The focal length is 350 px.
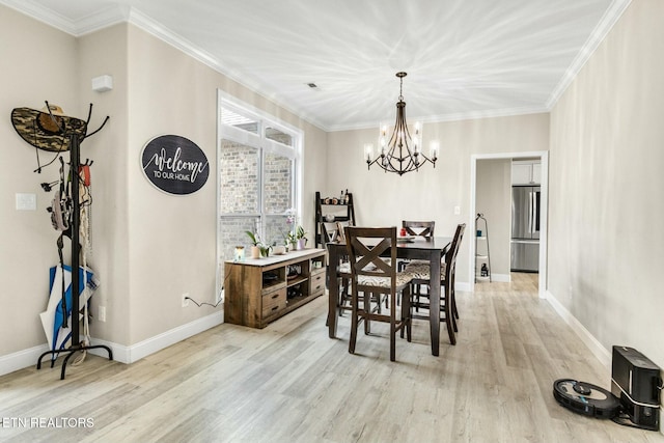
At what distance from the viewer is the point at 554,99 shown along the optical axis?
4465mm

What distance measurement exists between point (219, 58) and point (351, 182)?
10.0 feet

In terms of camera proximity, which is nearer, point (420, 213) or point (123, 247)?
point (123, 247)

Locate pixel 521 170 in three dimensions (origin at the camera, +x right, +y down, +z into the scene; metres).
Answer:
(3.66, -0.98, 6.83)

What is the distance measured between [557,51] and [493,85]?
2.85 feet

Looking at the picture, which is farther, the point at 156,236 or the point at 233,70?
the point at 233,70

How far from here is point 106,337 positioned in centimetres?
281

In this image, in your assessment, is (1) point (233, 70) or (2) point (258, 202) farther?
(2) point (258, 202)

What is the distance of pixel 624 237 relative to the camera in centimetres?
244

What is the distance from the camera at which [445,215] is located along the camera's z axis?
5395 millimetres

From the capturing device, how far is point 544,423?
194cm

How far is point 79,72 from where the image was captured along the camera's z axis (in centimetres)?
289

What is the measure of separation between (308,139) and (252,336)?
331 cm

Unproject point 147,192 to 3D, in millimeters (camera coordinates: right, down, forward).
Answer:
(-1478, -233, 2834)

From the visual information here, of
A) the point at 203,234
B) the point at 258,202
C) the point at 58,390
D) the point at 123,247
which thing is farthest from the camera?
the point at 258,202

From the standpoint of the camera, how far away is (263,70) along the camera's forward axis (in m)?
3.70

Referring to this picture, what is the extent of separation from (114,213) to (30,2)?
1571 mm

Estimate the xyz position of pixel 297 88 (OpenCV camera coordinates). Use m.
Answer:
(-0.42, -1.60, 4.25)

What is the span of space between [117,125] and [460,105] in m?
4.10

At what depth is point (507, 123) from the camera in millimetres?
5102

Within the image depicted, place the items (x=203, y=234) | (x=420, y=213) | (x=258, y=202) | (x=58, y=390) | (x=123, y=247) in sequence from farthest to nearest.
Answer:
(x=420, y=213), (x=258, y=202), (x=203, y=234), (x=123, y=247), (x=58, y=390)

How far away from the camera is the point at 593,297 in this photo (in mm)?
3018

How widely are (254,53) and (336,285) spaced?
2.29 m
